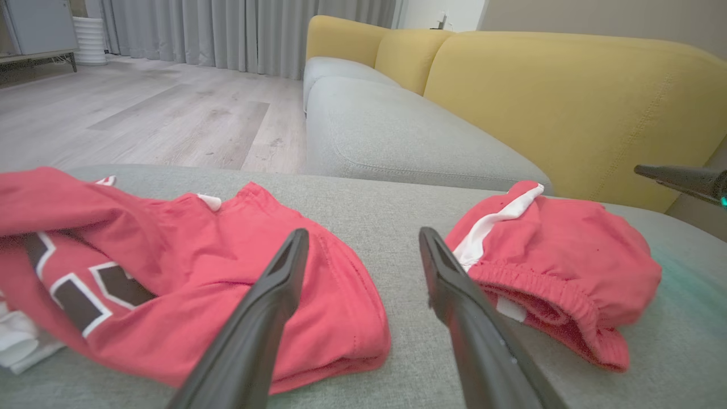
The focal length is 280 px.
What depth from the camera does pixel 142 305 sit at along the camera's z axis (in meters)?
0.130

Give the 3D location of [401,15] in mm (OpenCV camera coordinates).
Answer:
(383, -2107, 2835)

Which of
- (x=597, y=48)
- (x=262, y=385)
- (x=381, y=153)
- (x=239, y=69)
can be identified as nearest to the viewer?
(x=262, y=385)

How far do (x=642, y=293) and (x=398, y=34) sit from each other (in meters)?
2.278

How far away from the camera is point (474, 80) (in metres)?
1.085

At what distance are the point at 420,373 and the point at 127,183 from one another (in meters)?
0.338

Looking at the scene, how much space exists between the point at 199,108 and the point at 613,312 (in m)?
2.073

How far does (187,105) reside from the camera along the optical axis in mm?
1711

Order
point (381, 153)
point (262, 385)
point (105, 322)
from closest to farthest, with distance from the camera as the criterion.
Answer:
point (262, 385) → point (105, 322) → point (381, 153)

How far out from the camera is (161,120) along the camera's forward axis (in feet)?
4.712

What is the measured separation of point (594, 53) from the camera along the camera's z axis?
0.652m

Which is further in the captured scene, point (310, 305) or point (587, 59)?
point (587, 59)

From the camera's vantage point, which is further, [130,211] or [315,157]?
[315,157]

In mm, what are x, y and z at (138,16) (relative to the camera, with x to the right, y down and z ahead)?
(-2291, -2033, 2650)

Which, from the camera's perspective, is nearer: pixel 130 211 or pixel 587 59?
pixel 130 211

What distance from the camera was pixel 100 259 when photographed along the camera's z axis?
133 millimetres

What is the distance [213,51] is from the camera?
2966 mm

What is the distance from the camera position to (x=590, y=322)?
15.3 centimetres

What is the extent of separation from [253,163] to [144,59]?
9.106 feet

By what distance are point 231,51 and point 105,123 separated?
220.7cm

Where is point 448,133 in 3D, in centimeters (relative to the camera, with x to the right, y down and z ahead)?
(21.2, -21.1, 69.9)

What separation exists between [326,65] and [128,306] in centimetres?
194.6

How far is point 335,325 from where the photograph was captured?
0.150 meters
